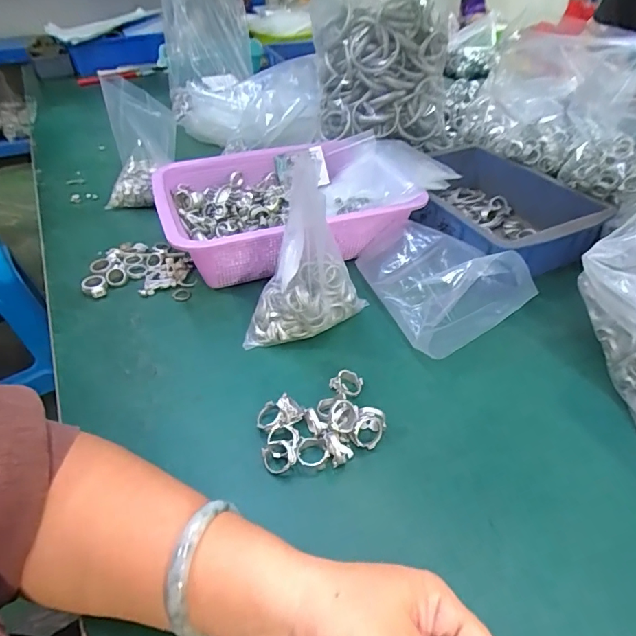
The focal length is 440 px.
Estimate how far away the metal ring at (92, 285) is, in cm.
50.1
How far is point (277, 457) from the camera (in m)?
0.337
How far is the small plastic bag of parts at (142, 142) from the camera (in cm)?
62.6
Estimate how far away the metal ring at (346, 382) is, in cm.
39.6
